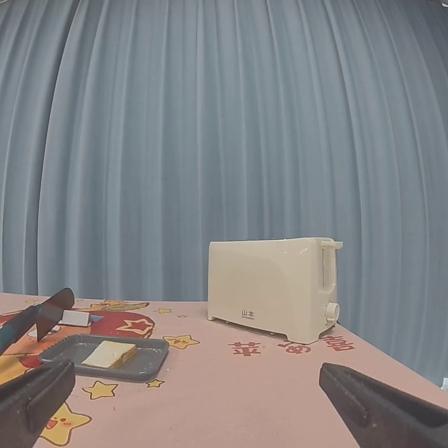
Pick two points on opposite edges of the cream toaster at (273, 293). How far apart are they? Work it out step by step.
Physical size ≈ 14.7 cm
Opposite edges: (272, 332), (276, 240)
Apparent size = √((276 - 272)² + (332 - 240)²) = 92 px
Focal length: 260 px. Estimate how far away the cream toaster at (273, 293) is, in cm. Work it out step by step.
Distance from the camera = focal length · physical size / apparent size = 260 · 14.7 / 92 = 41.5 cm
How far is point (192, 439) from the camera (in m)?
0.18
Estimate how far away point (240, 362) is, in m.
0.32
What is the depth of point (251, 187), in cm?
118.4
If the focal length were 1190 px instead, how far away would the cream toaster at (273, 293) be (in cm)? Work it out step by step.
Distance from the camera = focal length · physical size / apparent size = 1190 · 14.7 / 92 = 190.1 cm
